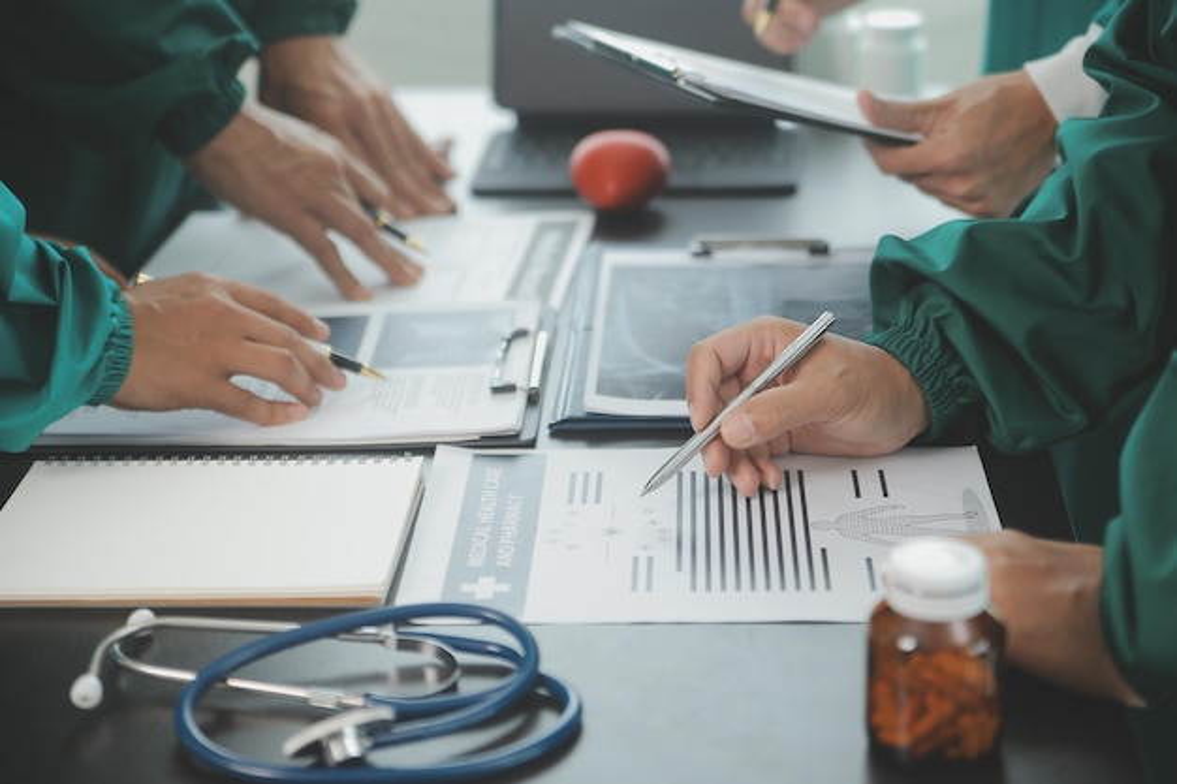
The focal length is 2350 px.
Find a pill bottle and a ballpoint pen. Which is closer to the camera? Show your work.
Pill bottle: at (935, 658), depth ≈ 98.3 cm
Ballpoint pen: at (741, 399), depth ≈ 122.0 cm
Compare the depths: 98.3 < 122.0
Closer to the camera: pill bottle
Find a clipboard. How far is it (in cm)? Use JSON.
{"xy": [732, 81], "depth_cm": 148.3}
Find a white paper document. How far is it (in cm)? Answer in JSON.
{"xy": [679, 533], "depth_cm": 118.4}
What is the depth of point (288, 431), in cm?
130.7
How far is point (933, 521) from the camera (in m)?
1.18
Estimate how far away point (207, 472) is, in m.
1.25
